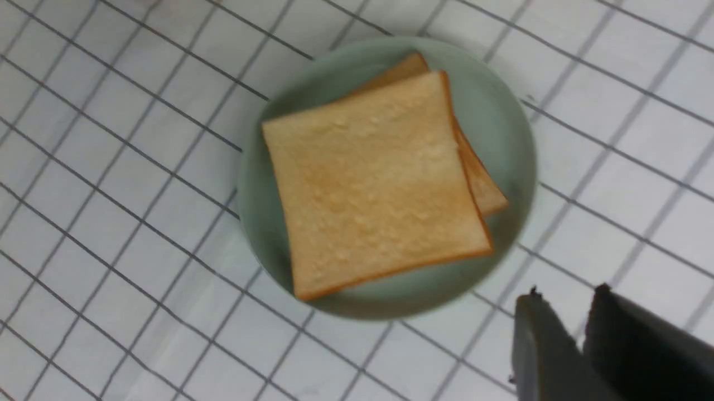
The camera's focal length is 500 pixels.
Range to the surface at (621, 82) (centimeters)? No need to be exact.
29 centimeters
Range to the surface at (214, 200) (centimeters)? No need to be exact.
36 centimeters
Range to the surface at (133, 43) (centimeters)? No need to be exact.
41 centimeters
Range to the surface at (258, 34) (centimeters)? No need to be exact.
37 centimeters
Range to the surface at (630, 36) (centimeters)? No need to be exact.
29 centimeters
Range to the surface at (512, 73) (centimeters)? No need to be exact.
31 centimeters
